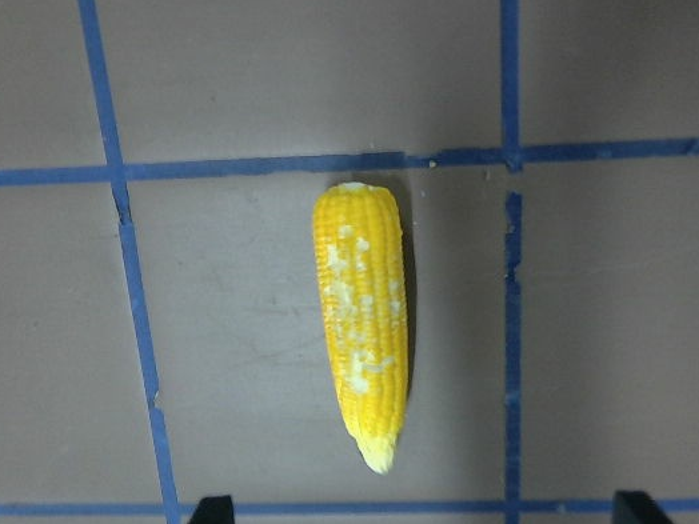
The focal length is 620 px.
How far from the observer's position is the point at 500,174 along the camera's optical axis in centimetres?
36.5

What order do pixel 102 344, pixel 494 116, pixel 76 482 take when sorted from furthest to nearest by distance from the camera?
pixel 76 482 > pixel 102 344 > pixel 494 116

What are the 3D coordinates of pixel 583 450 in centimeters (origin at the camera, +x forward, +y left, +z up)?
(40.4, -15.7, -12.6)

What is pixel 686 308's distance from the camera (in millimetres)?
375

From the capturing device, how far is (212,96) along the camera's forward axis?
368 mm

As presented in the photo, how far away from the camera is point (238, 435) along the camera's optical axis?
0.423 m

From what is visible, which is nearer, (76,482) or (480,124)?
(480,124)

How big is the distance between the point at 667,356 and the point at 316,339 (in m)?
0.224

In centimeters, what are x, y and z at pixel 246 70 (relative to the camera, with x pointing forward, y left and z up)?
(36.3, 5.9, 11.0)

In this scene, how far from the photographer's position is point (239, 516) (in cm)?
43.9

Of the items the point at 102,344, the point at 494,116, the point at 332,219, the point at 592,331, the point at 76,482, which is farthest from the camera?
the point at 76,482

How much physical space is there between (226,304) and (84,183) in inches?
4.45

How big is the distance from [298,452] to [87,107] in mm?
257

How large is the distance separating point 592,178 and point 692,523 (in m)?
0.252

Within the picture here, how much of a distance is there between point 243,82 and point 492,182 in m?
0.157

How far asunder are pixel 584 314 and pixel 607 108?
0.124 metres

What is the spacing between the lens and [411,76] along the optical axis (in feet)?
1.169

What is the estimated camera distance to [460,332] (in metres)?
0.392

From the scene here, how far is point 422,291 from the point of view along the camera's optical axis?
1.273 ft

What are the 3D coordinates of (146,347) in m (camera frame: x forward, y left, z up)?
(0.412, 0.134, -0.057)

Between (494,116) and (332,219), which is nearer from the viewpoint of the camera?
(332,219)

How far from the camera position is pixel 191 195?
384 mm

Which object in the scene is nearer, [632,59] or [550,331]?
[632,59]
